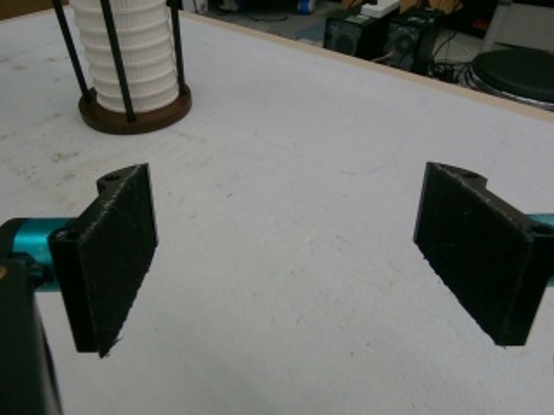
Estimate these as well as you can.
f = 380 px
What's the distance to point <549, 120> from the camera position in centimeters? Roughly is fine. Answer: about 38 centimeters
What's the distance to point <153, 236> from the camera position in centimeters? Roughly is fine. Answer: about 11 centimeters
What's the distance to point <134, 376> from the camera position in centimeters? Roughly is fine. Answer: about 18 centimeters
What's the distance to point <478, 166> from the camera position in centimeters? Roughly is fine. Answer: about 32 centimeters
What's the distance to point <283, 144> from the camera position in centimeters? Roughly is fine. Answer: about 33 centimeters
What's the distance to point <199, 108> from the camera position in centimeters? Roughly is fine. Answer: about 37 centimeters
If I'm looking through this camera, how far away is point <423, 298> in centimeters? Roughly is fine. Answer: about 22 centimeters
